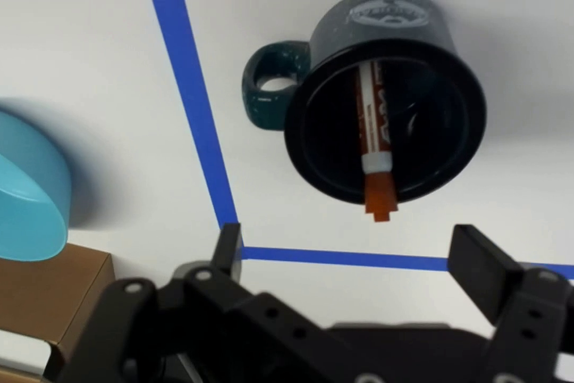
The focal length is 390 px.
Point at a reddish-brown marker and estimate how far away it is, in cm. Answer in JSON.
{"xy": [375, 122], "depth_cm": 22.4}
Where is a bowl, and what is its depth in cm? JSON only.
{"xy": [7, 175], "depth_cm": 42.2}
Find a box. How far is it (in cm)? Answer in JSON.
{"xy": [28, 288], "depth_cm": 44.9}
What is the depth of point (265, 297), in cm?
9.8
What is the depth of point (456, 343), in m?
0.09
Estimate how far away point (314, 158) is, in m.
0.23
